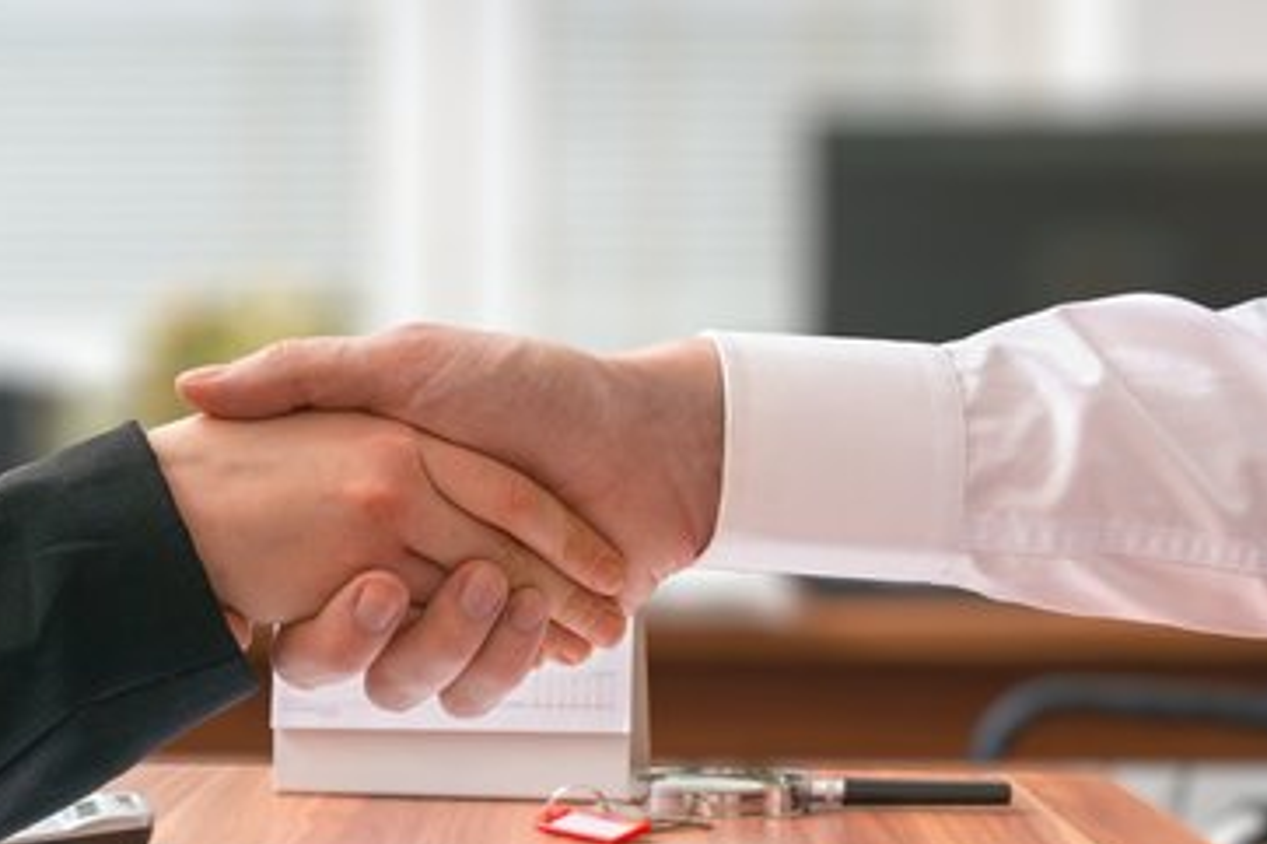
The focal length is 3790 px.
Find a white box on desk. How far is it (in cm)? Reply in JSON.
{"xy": [474, 747], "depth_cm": 129.8}
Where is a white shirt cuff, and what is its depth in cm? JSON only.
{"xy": [841, 460], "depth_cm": 113.5}
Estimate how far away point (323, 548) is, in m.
1.037
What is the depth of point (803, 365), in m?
1.138
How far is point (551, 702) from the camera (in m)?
1.295
